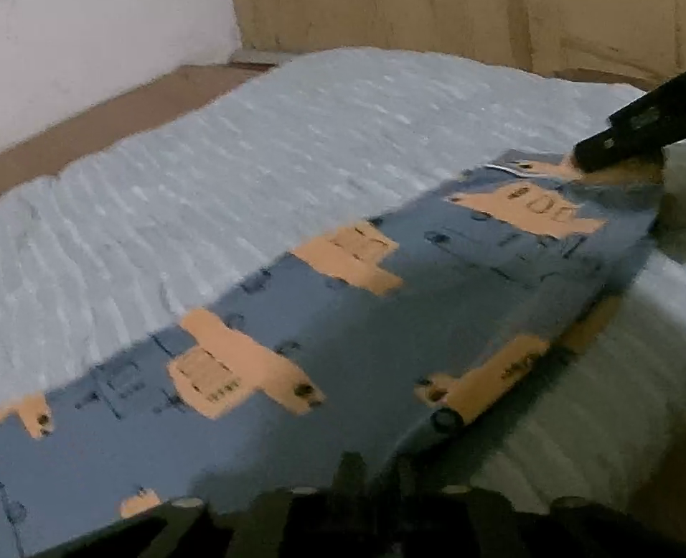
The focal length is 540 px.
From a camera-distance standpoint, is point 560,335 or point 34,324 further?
point 34,324

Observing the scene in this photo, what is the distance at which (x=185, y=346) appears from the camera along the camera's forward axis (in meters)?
0.25

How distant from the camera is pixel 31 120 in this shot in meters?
1.16

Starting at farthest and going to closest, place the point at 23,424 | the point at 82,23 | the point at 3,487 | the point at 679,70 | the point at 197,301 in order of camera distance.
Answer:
the point at 82,23
the point at 679,70
the point at 197,301
the point at 23,424
the point at 3,487

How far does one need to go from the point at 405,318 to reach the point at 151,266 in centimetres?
19.0

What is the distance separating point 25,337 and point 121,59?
3.885 ft

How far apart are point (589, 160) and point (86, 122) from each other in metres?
1.13

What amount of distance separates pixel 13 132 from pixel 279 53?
0.71 metres

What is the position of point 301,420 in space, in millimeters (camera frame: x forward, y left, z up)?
(191, 16, -52)

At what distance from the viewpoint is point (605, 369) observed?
18.2cm

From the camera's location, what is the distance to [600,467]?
0.516ft

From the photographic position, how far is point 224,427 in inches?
7.78

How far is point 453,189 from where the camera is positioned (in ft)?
1.02

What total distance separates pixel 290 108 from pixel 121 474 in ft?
1.43

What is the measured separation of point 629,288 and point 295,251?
0.17 m

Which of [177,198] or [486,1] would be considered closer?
[177,198]

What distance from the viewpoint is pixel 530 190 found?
29.2cm

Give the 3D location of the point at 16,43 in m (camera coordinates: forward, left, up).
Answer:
(1.052, 0.816, 0.606)

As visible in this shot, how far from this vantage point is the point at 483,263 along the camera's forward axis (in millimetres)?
247

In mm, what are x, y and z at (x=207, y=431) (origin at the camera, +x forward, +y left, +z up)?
(198, 54, -58)

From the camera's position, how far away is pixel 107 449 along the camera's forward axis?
0.669 ft

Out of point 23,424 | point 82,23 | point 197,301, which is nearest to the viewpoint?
point 23,424

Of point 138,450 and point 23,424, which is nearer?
point 138,450
